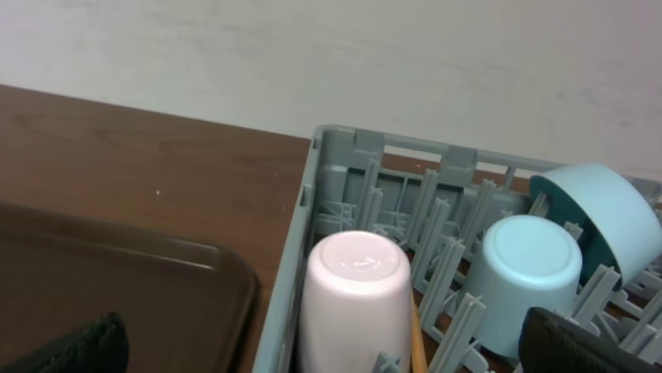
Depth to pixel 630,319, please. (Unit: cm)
34.9 centimeters.

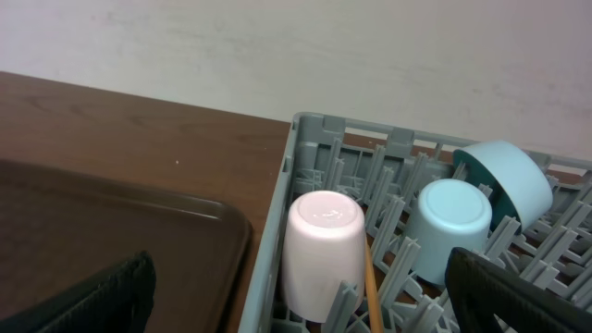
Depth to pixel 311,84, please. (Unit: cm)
57.4 centimeters.

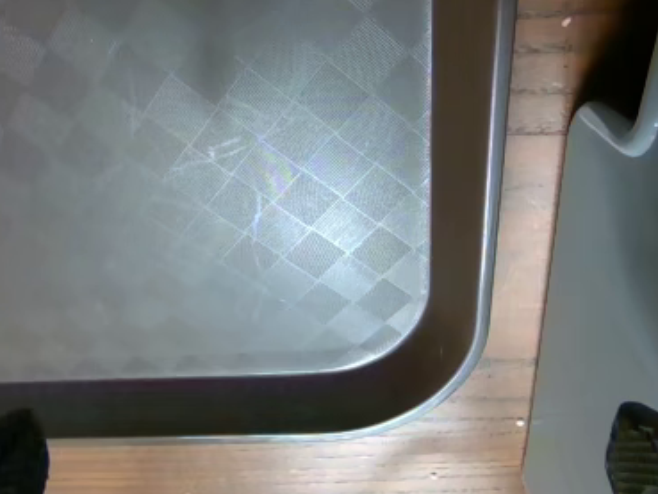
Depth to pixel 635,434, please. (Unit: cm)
8.7 centimeters.

